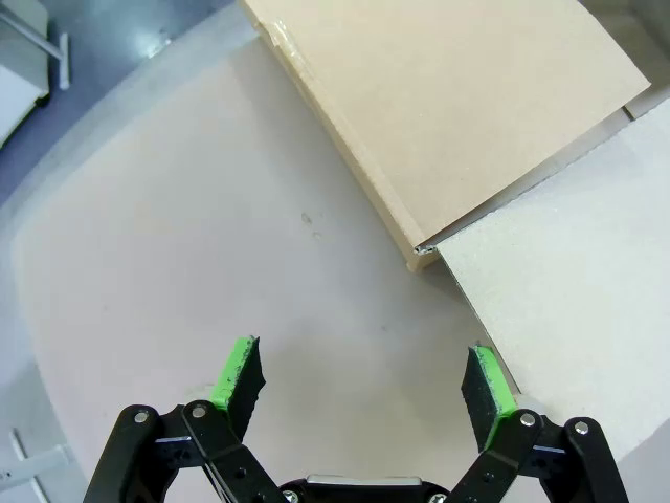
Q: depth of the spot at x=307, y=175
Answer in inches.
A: approx. 10.7 inches
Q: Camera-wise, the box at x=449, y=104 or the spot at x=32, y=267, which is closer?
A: the box at x=449, y=104
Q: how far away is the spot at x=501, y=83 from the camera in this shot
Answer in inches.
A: approx. 5.1 inches
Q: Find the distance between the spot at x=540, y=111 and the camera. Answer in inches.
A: approx. 4.9 inches
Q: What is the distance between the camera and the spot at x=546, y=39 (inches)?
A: approx. 4.8 inches
